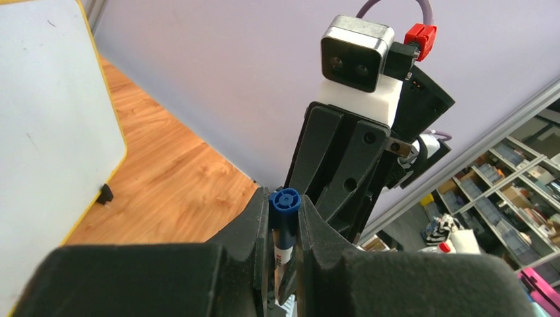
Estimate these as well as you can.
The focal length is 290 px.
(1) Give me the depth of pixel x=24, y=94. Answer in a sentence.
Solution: Relative to the camera, pixel x=24, y=94 sits at a depth of 0.314 m.
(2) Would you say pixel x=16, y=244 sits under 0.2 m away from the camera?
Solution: no
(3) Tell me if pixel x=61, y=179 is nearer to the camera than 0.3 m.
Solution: no
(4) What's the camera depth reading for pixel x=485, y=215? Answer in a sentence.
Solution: The picture puts pixel x=485, y=215 at a depth of 4.342 m.
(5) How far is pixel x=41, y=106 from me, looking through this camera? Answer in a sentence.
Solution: From the viewpoint of this photo, pixel x=41, y=106 is 0.337 m away.
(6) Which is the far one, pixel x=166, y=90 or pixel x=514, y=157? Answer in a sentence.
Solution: Depth comparison of pixel x=166, y=90 and pixel x=514, y=157: the farther is pixel x=514, y=157.
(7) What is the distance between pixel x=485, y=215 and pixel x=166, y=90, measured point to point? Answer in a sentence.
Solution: The estimated distance from pixel x=166, y=90 to pixel x=485, y=215 is 5.009 m.
